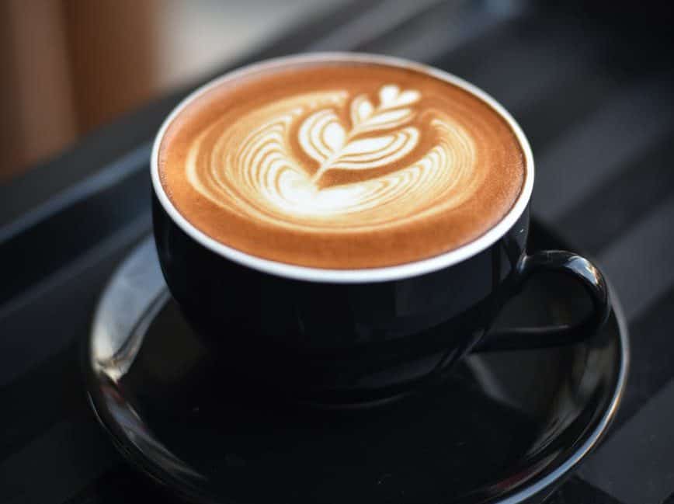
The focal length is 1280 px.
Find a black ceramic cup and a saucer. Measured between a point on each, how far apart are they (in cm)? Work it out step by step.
Black ceramic cup: at (365, 302), depth ≈ 32.0 cm
Saucer: at (349, 449), depth ≈ 34.6 cm
Gap across the image ≈ 4.1 cm
Depth gap = 34.6 - 32.0 = 2.6 cm
Distance = √(gap across the image² + depth gap²) = √(4.1² + 2.6²) = 4.9 cm
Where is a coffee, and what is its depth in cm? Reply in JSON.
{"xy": [342, 165], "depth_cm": 36.1}
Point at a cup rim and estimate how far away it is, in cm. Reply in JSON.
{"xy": [352, 272], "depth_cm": 31.6}
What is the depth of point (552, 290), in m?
0.396
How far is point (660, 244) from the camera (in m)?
0.426
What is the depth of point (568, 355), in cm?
37.3
